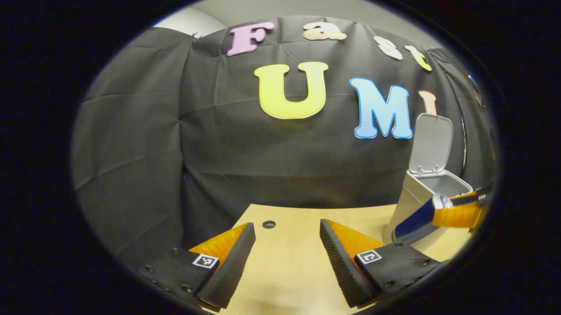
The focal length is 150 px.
### whats closer to the camera the spot at (x=205, y=121) or the spot at (x=367, y=193)
The spot at (x=367, y=193).

### Is it more than 100 cm from the camera to the spot at (x=239, y=157)?
Nope.

### If you measured from the camera, would the spot at (x=272, y=262) or the spot at (x=366, y=208) be closer?
The spot at (x=272, y=262).

### Is the spot at (x=382, y=157) less than 100 cm from the camera?
Yep.

